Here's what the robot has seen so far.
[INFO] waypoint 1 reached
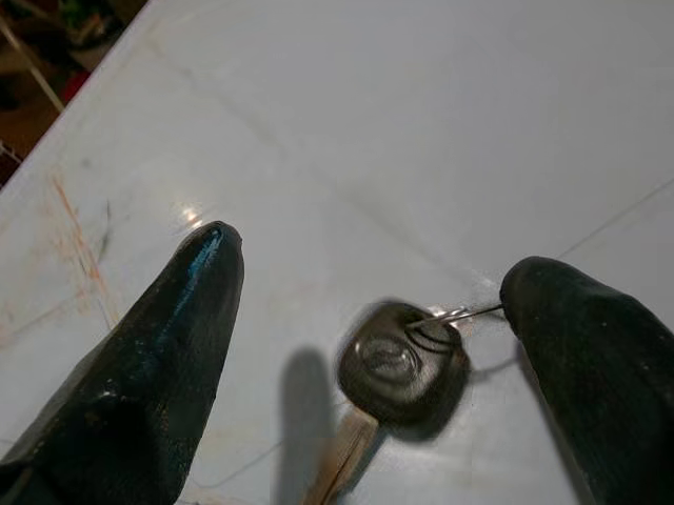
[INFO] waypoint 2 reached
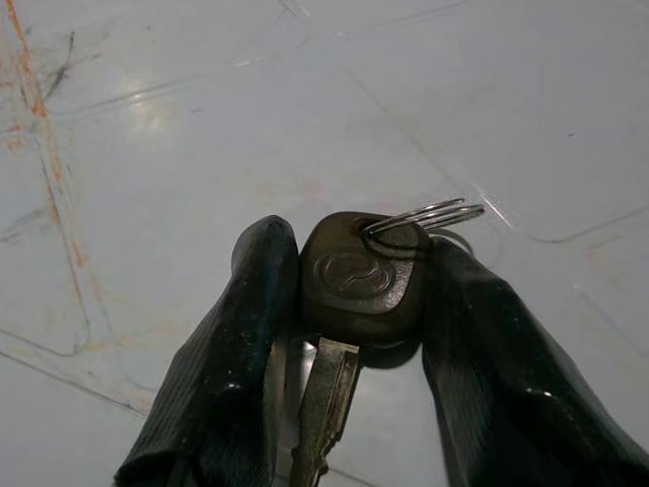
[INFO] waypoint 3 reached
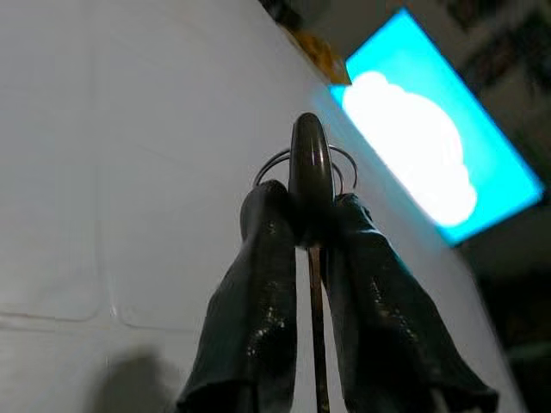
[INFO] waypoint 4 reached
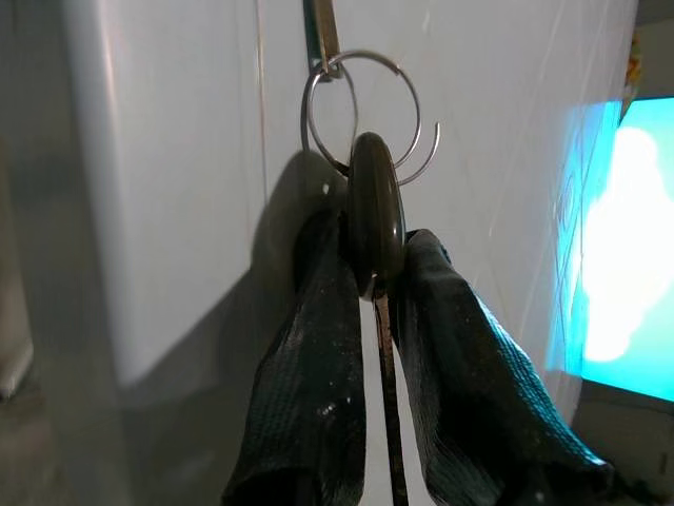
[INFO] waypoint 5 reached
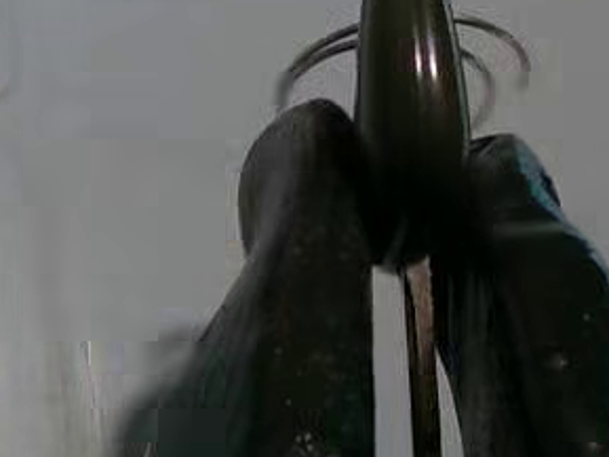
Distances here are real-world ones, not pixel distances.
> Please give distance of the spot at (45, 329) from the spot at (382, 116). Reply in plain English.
The straight-line distance between the spot at (45, 329) and the spot at (382, 116) is 7.2 cm.
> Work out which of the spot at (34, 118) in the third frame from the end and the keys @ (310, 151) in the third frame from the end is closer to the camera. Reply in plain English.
Between the spot at (34, 118) in the third frame from the end and the keys @ (310, 151) in the third frame from the end, the one that comes first in depth is the keys @ (310, 151) in the third frame from the end.
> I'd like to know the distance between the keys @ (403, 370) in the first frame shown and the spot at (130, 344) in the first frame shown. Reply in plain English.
The segment joining the keys @ (403, 370) in the first frame shown and the spot at (130, 344) in the first frame shown has a length of 7.7 cm.
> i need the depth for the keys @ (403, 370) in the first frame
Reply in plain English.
Along the camera's viewing axis, the keys @ (403, 370) in the first frame is 11.9 cm out.
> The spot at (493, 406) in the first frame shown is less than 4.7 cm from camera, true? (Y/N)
N
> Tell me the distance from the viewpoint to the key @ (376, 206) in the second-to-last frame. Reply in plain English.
In camera coordinates, the key @ (376, 206) in the second-to-last frame has a depth of 8.4 cm.
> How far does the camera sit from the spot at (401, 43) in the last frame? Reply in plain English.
Looking through the camera, the spot at (401, 43) in the last frame is about 8.7 cm away.
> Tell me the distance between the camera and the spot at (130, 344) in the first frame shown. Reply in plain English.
The distance between the lens and the spot at (130, 344) in the first frame shown is 6.4 cm.
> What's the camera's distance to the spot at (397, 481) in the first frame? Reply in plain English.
Along the camera's viewing axis, the spot at (397, 481) in the first frame is 11.0 cm out.
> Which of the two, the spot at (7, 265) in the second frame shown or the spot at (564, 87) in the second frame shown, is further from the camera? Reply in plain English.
Comparing the spot at (7, 265) in the second frame shown with the spot at (564, 87) in the second frame shown, the object at greater depth is the spot at (564, 87) in the second frame shown.
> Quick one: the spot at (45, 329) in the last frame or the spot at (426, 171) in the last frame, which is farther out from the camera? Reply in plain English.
For the spot at (426, 171) in the last frame versus the spot at (45, 329) in the last frame, the deeper object is the spot at (45, 329) in the last frame.
